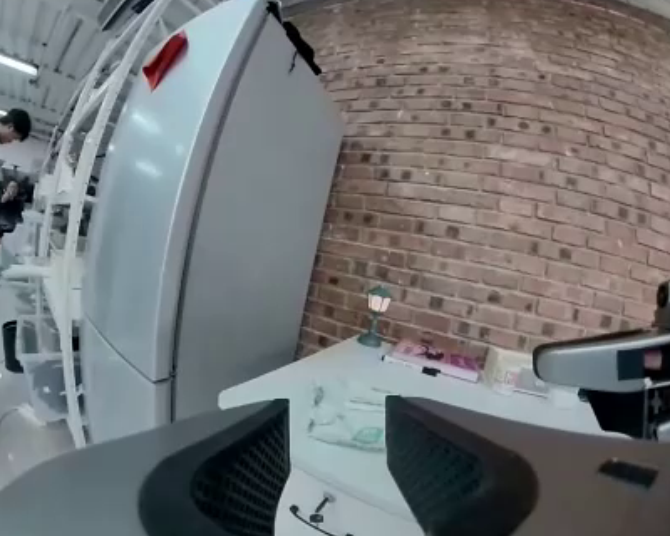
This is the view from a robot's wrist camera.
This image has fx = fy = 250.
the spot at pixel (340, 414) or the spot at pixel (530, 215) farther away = spot at pixel (530, 215)
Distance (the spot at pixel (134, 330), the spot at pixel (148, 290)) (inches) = 3.9
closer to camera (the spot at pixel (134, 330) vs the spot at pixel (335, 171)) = spot at pixel (134, 330)
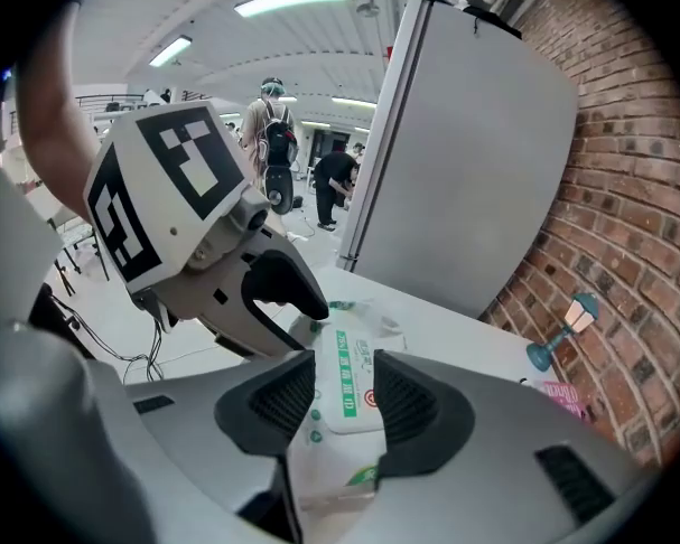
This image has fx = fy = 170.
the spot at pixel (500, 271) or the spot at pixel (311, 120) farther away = spot at pixel (311, 120)
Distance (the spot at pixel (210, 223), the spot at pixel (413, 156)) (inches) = 17.4
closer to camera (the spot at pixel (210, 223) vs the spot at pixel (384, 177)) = spot at pixel (210, 223)
